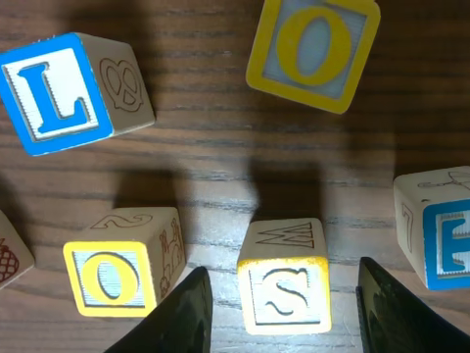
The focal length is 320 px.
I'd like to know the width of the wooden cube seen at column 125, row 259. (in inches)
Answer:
1.7 inches
